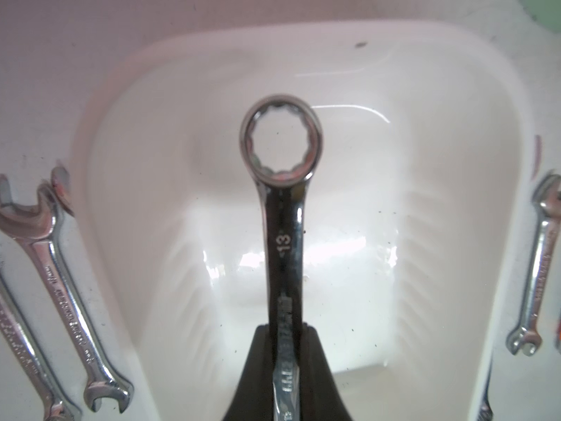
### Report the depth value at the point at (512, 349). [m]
0.202 metres

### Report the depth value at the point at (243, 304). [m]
0.170 metres

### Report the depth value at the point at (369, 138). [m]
0.139 metres

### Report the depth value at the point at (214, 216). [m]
0.150 metres

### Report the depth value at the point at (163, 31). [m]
0.120 metres

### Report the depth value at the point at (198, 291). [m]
0.167 metres

